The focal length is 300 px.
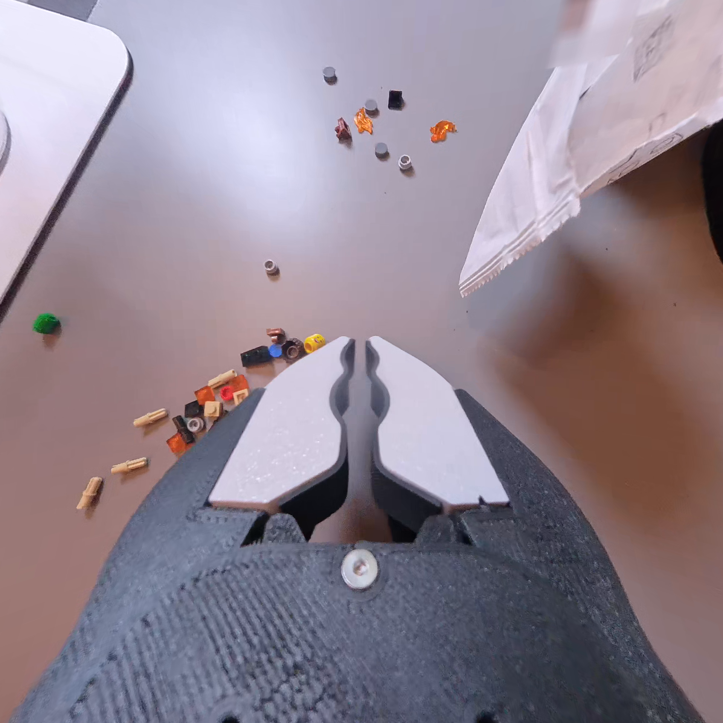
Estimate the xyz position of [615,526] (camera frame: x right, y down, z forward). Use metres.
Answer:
(0.130, 0.084, 0.155)

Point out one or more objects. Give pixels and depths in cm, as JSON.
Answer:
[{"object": "grey stud", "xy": [270, 266], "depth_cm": 17.9}]

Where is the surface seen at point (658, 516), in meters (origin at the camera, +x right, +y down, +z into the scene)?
(0.152, 0.079, 0.155)

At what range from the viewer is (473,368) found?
168 millimetres

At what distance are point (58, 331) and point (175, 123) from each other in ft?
0.48

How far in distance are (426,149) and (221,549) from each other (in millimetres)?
221

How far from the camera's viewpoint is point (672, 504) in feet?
0.51

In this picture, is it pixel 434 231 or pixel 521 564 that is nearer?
pixel 521 564

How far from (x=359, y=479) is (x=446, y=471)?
0.10 metres

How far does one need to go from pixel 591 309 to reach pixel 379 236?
127mm

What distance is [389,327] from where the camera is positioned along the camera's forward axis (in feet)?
0.57

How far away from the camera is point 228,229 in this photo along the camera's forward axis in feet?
0.60

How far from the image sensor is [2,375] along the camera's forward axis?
174 millimetres

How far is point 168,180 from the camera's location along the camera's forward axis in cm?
18.9

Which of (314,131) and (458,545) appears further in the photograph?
(314,131)

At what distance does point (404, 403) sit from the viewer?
0.09m

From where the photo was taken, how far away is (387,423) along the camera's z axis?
0.273 feet
